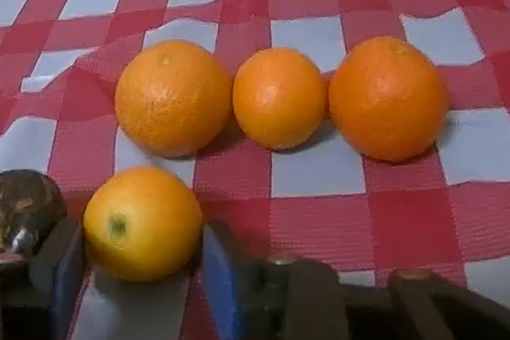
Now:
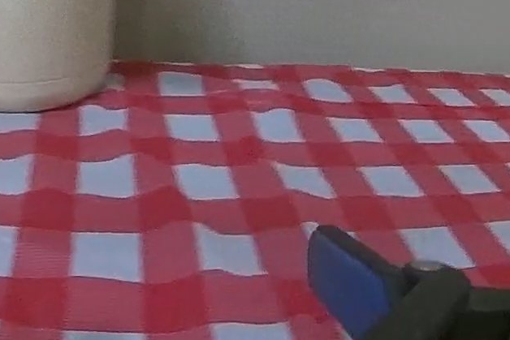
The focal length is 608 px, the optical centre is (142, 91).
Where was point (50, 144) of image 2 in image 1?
out of view
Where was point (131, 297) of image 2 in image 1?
out of view
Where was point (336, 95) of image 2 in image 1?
out of view
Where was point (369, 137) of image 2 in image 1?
out of view
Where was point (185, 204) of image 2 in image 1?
out of view
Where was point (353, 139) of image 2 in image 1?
out of view
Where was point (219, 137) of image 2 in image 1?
out of view
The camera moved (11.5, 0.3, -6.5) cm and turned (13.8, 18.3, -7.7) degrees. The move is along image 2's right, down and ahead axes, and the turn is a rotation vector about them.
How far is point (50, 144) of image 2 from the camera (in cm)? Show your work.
Same point in image 1: out of view, so can't triangulate
Estimated depth: about 34.1 cm
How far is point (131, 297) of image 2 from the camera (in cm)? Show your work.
Same point in image 1: out of view, so can't triangulate
Estimated depth: about 23.2 cm
